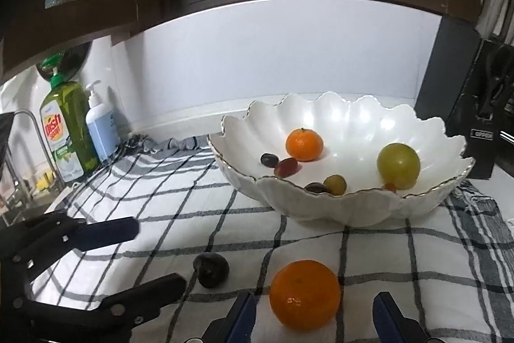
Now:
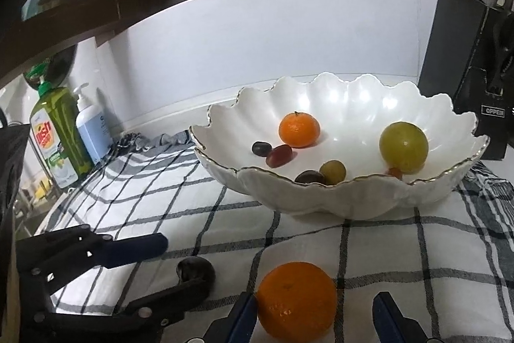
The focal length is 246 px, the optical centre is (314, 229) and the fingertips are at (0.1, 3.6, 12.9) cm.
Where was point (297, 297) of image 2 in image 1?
[308, 290]
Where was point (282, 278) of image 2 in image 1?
[294, 274]
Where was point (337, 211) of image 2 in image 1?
[340, 219]
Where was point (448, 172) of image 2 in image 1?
[436, 188]
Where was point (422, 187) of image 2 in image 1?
[413, 201]
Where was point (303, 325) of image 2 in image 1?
[311, 315]
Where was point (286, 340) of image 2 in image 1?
[294, 327]
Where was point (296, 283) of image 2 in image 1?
[307, 278]
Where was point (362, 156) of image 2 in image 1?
[361, 172]
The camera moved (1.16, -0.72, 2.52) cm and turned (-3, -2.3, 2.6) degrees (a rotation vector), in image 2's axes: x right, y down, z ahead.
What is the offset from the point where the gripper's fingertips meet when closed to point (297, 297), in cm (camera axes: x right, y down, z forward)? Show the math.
In image 1: (308, 290)
Lens distortion: small
With the camera's turn undone = (308, 290) rotated by (3, 2.3, -2.6) degrees = (320, 276)
Parallax in x = 320 - 297 = 23 px
Pixels from centre = 320 - 314 = 6 px
Depth = (focal length * move right - pixels from centre * move ahead) / parallax = (246 * 1.16 - 6 * 2.52) / 23 = (285.36 - 15.12) / 23 = 270.24 / 23 = 11.7 cm
Right of the camera = (x - centre x) * depth / focal length = (297 - 314) * 11.7 / 246 = -0.8 cm
Down from the camera = (y - centre y) * depth / focal length = (297 - 229) * 11.7 / 246 = 3.2 cm
Offset = (right, down, depth) - fingertips = (-0.8, 3.2, 11.7) - (0.1, 3.6, 12.9) = (-0.9, -0.4, -1.2) cm
Between the fingers? yes
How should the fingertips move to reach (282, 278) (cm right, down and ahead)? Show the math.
In image 1: (294, 274)
Lens distortion: small
With the camera's turn undone = (294, 274) rotated by (3, 2.3, -2.6) degrees = (306, 261)
Parallax in x = 306 - 282 = 24 px
Pixels from centre = 306 - 314 = -8 px
Depth = (focal length * move right - pixels from centre * move ahead) / parallax = (246 * 1.16 - (-8) * 2.52) / 24 = (285.36 - (-20.16)) / 24 = 305.52 / 24 = 12.7 cm
Right of the camera = (x - centre x) * depth / focal length = (282 - 314) * 12.7 / 246 = -1.7 cm
Down from the camera = (y - centre y) * depth / focal length = (278 - 229) * 12.7 / 246 = 2.5 cm
Offset = (right, down, depth) - fingertips = (-1.7, 2.5, 12.7) - (0.1, 3.6, 12.9) = (-1.8, -1.1, -0.2) cm
Between the fingers? maybe
